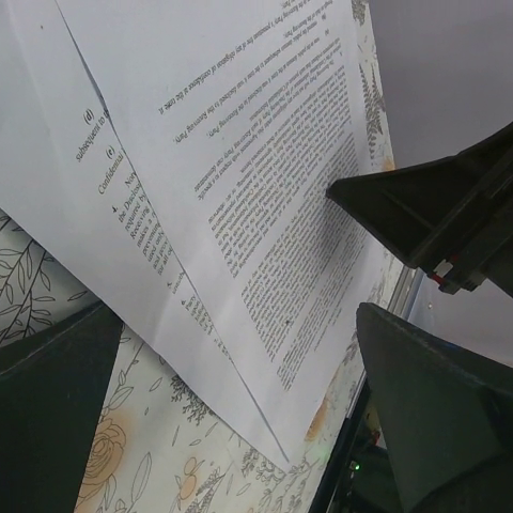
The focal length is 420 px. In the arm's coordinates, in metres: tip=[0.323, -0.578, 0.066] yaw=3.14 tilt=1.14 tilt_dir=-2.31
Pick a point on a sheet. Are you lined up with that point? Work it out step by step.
Sheet: at (3, 95)
Going straight down, the gripper lands at: (163, 297)
Offset right in the image ≈ -0.059 m
Offset up in the image ≈ 0.067 m
Image right, in the arm's axes = (cos(yaw), sin(yaw)) = (cos(3.14), sin(3.14)) = (-1.000, 0.002)
Image up, in the arm's axes = (-sin(yaw), cos(yaw)) = (-0.002, -1.000)
Move = offset right × image right + offset up × image up = -0.059 × (-1.000, 0.002) + 0.067 × (-0.002, -1.000) = (0.059, -0.067) m
Target = tip + move = (0.323, -0.578) + (0.059, -0.067) = (0.382, -0.645) m
Length of the move = √(0.059² + (-0.067)²) = 0.089 m
Lined up (within 0.02 m)? 0.089 ≥ 0.02, so no
